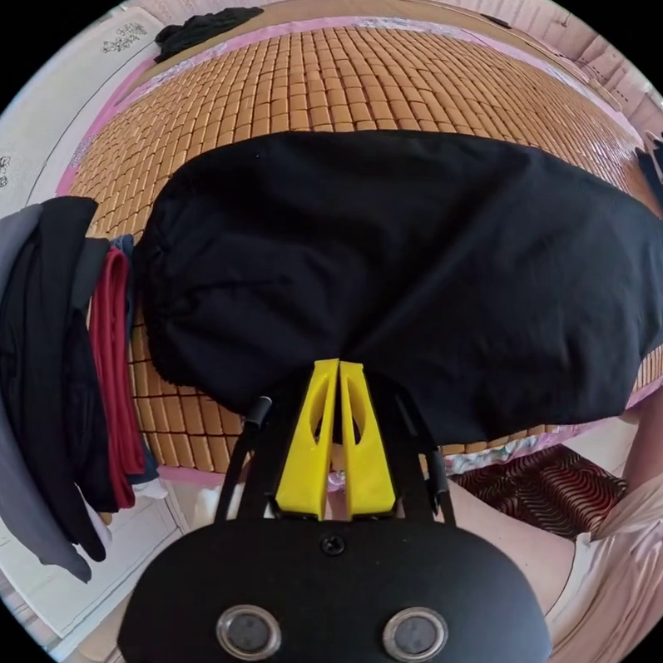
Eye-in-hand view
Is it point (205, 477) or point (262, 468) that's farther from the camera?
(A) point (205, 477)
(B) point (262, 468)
A

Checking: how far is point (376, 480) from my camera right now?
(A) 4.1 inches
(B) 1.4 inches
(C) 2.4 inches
C

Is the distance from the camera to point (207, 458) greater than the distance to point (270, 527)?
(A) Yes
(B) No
A

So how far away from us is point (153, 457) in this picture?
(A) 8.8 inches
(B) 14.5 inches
A

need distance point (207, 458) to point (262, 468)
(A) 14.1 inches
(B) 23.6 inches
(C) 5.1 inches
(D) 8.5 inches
D

